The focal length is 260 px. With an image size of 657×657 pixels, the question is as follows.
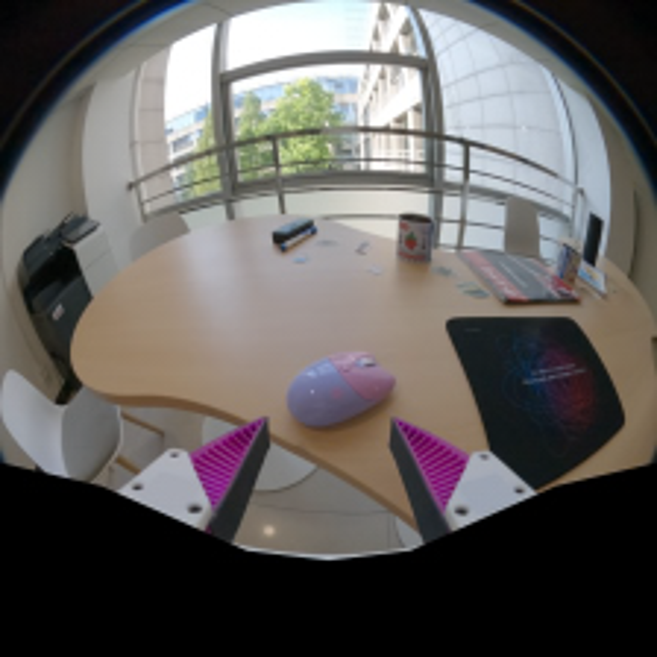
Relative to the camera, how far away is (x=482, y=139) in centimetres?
116.2

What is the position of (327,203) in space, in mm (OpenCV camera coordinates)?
(-14, -860, 1642)

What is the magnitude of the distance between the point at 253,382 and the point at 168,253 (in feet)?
2.148

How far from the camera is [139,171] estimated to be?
1.439m

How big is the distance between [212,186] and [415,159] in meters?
1.514

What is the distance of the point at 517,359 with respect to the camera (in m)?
0.254

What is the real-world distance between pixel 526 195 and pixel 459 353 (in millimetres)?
2131

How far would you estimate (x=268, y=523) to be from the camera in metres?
0.691

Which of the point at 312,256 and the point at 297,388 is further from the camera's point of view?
the point at 312,256

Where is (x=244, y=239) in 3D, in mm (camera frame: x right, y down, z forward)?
(-233, -246, 657)

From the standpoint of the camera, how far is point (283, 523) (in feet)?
2.272

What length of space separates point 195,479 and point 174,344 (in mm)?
298

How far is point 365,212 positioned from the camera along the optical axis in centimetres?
167.2

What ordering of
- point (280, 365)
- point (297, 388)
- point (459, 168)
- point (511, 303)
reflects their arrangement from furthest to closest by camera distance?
point (459, 168) > point (511, 303) > point (280, 365) > point (297, 388)

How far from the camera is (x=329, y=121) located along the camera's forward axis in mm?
1269

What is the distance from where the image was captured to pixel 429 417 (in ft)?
0.707

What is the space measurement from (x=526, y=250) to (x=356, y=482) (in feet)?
5.598

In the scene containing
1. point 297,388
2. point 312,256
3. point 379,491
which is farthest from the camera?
point 312,256

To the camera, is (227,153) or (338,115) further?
(227,153)

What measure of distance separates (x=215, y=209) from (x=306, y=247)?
1635 millimetres

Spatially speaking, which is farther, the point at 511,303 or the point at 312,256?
the point at 312,256

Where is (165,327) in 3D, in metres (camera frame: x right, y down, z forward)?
(-0.264, -0.001, 0.355)

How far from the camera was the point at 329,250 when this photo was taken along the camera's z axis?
0.534 m
